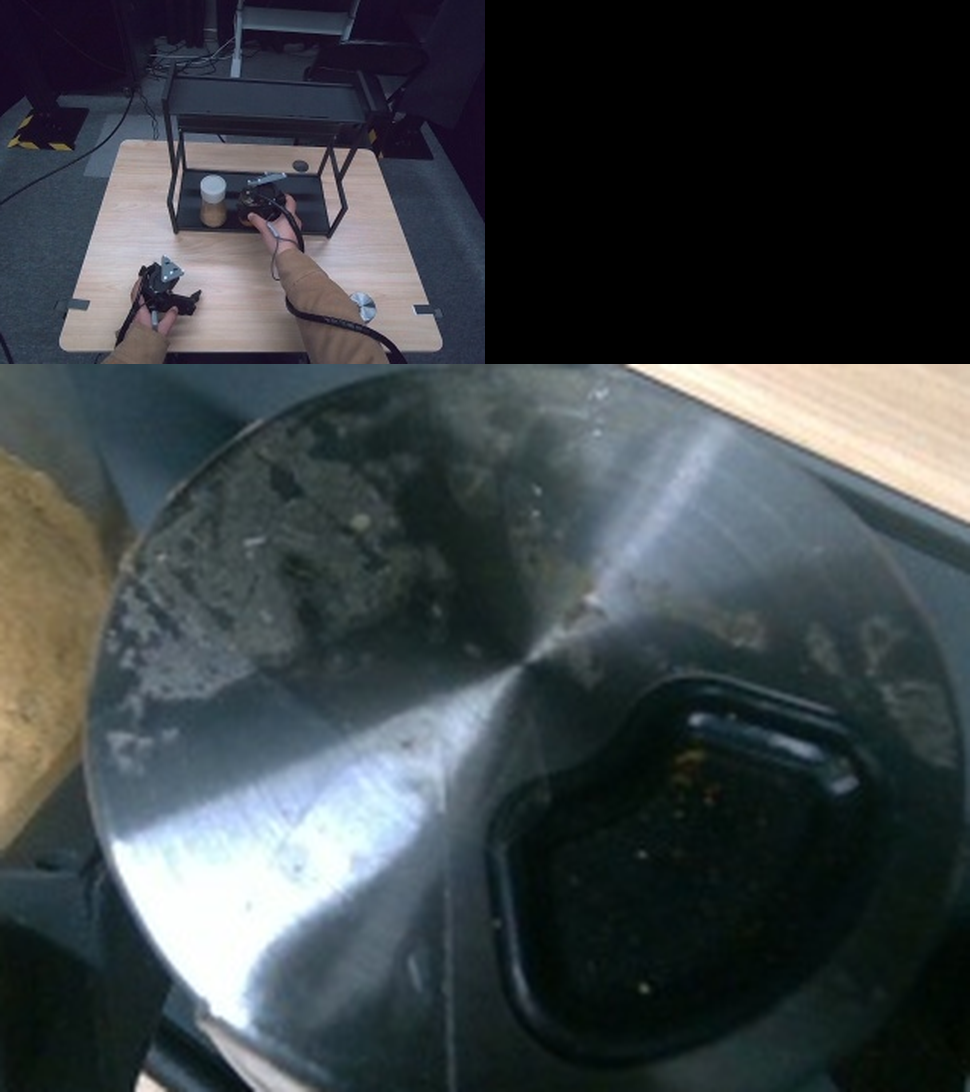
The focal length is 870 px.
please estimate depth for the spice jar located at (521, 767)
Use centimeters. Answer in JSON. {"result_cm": 6.6}
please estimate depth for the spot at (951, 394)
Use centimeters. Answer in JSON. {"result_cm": 26.7}
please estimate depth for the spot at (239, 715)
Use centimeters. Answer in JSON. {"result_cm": 6.4}
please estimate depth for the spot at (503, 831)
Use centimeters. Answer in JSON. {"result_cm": 6.4}
